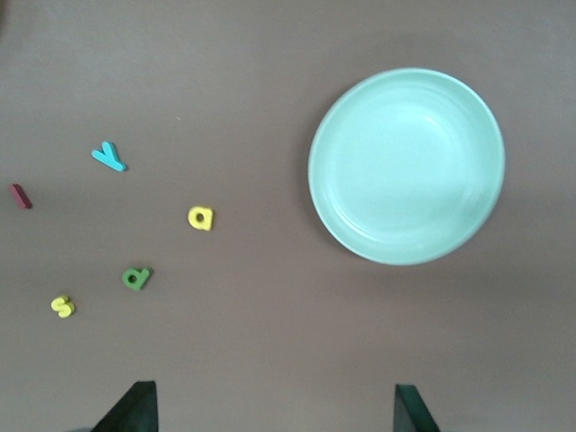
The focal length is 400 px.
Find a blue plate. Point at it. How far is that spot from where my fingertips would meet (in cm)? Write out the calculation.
Where the fingertips would meet: at (279, 392), depth ≈ 16.4 cm
Blue plate: at (405, 169), depth ≈ 43.1 cm
Ahead = object depth − fingertip depth = 43.1 − 16.4 = 26.7 cm
Right of the fingertips ≈ 11.8 cm
Down from the fingertips ≈ -14.2 cm
Straight-line distance = √(ahead² + right² + down²) = √(26.7² + 11.8² + (-14.2)²) = 32.5 cm
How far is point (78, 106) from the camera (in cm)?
41.7
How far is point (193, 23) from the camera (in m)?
0.39
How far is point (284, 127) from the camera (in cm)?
42.3
